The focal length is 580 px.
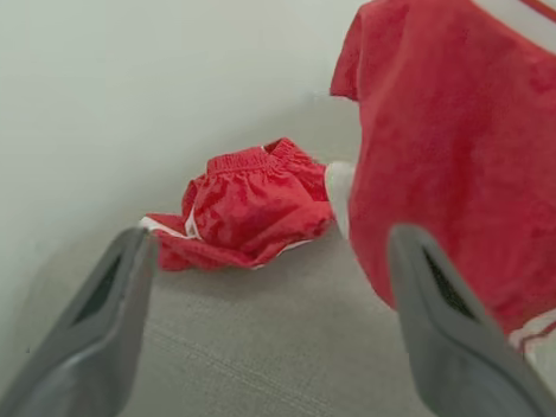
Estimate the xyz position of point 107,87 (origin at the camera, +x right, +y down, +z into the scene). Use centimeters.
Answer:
(-21.0, -15.0, 70.4)

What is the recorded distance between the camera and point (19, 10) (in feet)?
1.844

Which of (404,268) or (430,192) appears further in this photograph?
(430,192)

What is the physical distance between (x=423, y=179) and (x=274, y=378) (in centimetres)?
23.8

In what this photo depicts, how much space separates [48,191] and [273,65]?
1.745 ft

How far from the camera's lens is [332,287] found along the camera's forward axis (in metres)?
0.493

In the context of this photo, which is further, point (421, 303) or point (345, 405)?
point (345, 405)

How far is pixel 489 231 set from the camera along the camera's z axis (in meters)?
0.246

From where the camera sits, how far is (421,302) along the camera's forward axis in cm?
9.0

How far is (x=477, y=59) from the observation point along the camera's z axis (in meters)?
0.226

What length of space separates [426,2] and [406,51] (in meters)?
0.021

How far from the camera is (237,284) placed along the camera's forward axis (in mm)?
495

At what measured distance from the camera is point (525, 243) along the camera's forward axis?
23.3 cm

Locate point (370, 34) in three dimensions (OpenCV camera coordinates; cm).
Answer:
(4.3, -8.0, 26.6)

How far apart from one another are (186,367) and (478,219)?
0.934 feet

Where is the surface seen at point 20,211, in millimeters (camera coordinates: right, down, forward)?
(-287, 3, 638)

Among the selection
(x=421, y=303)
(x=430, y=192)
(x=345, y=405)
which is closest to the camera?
(x=421, y=303)

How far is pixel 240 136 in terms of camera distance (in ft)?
3.398

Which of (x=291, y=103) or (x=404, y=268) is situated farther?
(x=291, y=103)

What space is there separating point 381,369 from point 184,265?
0.610ft

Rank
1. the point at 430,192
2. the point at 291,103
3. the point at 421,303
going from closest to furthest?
1. the point at 421,303
2. the point at 430,192
3. the point at 291,103

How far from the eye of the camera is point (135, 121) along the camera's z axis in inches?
30.21

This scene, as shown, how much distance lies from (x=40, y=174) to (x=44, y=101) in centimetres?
8.5
